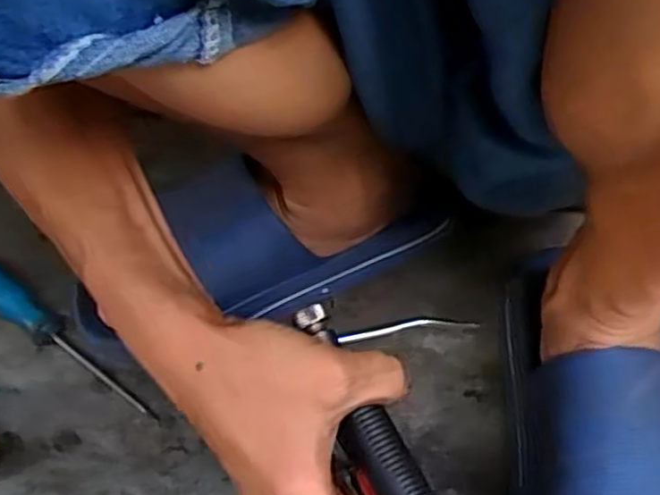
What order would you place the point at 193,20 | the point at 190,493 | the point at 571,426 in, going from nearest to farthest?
the point at 193,20
the point at 571,426
the point at 190,493

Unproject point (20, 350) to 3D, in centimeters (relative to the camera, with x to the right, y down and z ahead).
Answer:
(-21.1, 7.1, 47.7)

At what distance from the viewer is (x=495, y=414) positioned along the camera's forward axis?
0.440 m

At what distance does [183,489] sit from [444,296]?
22.4cm

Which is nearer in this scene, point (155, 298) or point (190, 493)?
point (155, 298)

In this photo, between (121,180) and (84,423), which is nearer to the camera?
(121,180)

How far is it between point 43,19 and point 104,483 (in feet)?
1.005

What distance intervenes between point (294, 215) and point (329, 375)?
162 millimetres

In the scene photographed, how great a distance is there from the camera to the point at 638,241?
27.5 centimetres

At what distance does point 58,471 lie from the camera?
0.415 metres

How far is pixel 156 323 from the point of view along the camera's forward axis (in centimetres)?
31.1

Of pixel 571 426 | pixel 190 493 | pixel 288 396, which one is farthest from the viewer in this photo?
pixel 190 493

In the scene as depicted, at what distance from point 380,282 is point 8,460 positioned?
0.273 meters

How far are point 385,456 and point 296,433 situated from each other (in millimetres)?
46

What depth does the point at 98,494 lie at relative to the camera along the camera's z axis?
1.329 ft

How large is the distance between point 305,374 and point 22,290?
272 mm

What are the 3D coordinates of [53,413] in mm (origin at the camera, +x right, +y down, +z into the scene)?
(-179, 108, 449)

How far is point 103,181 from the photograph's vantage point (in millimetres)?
339

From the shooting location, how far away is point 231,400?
0.307 meters

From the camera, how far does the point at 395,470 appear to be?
0.315m

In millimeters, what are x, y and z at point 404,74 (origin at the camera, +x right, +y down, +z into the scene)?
(33, -75, 311)

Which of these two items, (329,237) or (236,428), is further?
(329,237)

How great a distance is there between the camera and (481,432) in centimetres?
43.4
